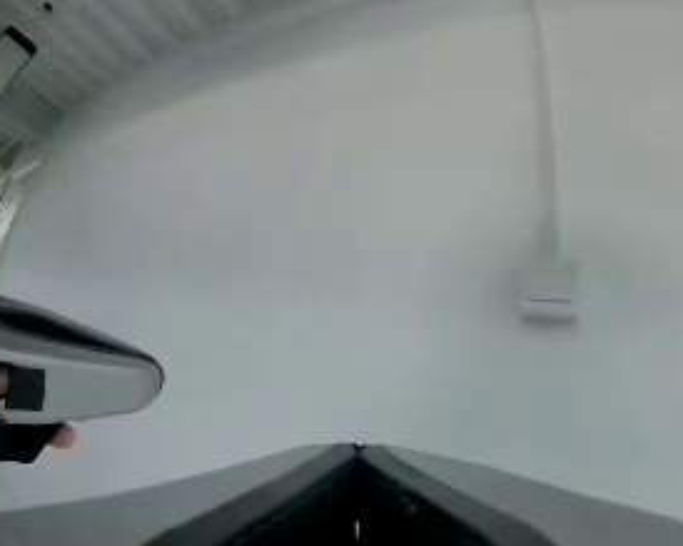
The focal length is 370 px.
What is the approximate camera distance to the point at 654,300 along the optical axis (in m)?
0.440

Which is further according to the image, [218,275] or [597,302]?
[218,275]

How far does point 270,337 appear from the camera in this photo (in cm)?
73.6

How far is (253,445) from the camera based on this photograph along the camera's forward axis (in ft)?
2.196

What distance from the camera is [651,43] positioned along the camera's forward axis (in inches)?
21.60

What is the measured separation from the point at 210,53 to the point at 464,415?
1.593m

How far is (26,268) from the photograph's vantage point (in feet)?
5.229

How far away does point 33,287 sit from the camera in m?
1.454

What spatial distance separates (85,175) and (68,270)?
532mm

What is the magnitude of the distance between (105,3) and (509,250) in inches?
81.40

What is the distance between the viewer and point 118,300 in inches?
41.17

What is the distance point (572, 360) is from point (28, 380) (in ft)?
1.893

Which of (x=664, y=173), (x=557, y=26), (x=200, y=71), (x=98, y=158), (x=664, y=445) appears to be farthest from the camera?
(x=98, y=158)

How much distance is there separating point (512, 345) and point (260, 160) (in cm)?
75.1

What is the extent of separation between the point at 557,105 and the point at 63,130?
9.280 ft

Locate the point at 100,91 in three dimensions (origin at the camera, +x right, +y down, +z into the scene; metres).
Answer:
(-1.539, -1.138, 2.030)

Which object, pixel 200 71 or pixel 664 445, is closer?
pixel 664 445

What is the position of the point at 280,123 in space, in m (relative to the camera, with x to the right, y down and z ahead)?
(-0.168, -0.404, 0.971)

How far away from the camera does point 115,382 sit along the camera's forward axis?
151 millimetres

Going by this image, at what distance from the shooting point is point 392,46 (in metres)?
0.882

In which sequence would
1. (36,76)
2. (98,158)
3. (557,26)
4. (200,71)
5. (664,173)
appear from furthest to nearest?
(36,76), (98,158), (200,71), (557,26), (664,173)

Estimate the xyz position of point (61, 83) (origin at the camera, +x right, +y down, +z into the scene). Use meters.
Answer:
(-1.867, -1.228, 2.009)
